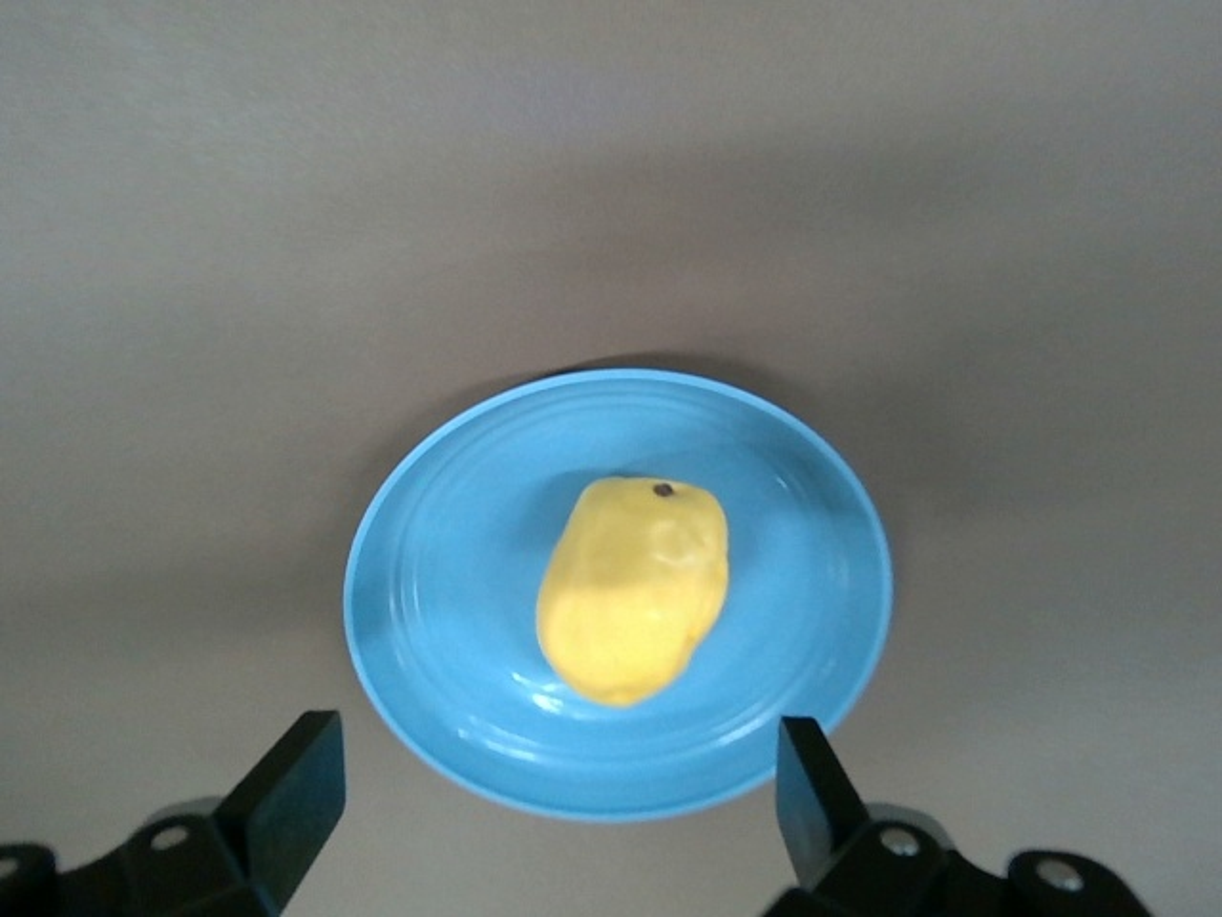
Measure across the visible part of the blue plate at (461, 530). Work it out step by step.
Actual size ≈ 19.8 cm
Edges: (346, 595), (890, 595)
Size in pixels = 890 − 346 = 544 px
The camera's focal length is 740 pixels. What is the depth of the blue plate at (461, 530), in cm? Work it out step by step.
Depth = focal length × actual size / size in pixels = 740 × 19.8 / 544 = 26.9 cm
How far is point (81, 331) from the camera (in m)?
0.245
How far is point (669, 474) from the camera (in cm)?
27.0
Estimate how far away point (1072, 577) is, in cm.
30.3
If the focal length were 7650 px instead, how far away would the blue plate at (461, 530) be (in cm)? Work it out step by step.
Depth = focal length × actual size / size in pixels = 7650 × 19.8 / 544 = 278.4 cm
